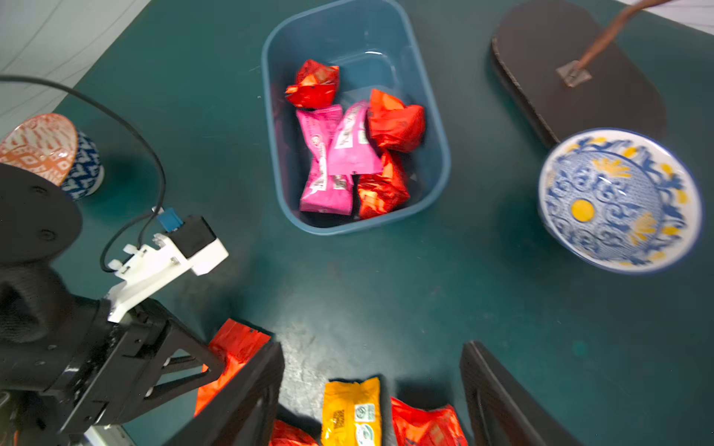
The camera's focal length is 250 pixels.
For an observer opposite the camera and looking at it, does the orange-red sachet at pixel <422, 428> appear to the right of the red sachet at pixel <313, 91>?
no
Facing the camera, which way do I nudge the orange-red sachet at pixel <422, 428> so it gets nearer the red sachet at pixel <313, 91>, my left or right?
right
